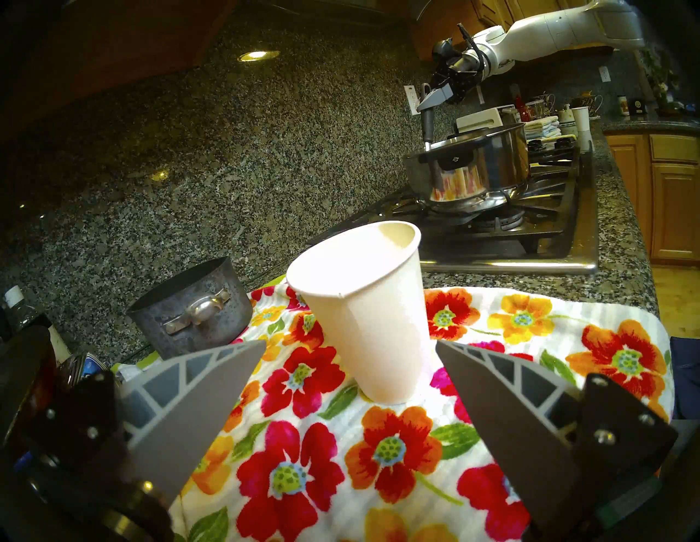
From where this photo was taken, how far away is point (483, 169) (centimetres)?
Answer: 31.6 cm
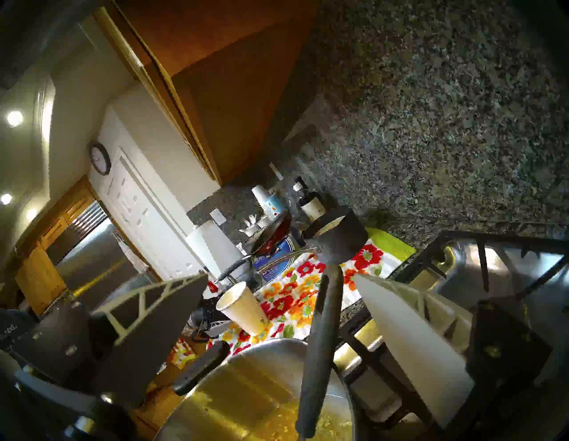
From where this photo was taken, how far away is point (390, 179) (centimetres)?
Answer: 47.4 cm
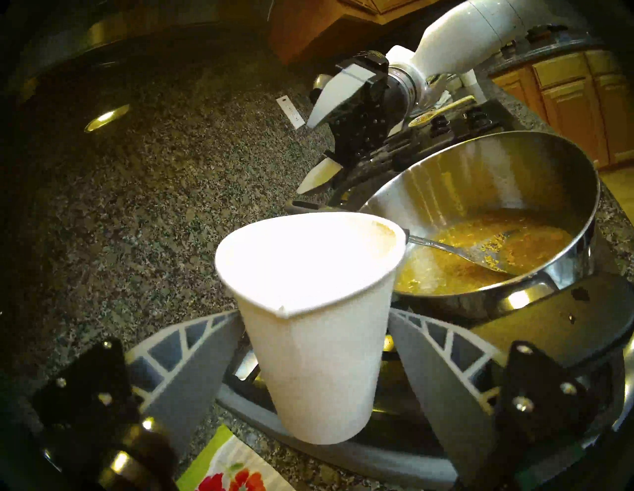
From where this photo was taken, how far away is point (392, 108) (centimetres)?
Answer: 26.9 cm
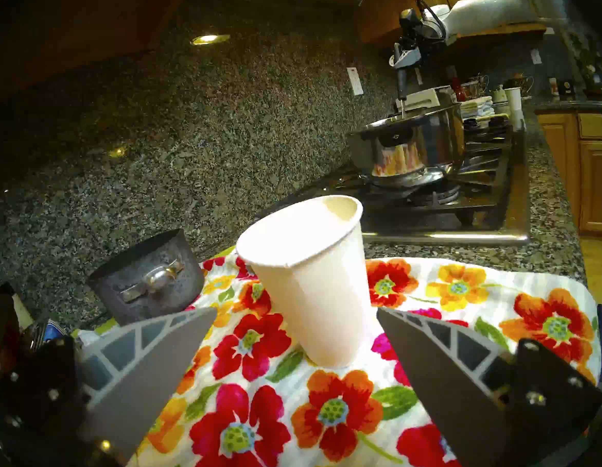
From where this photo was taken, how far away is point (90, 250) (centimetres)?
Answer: 41.1 cm
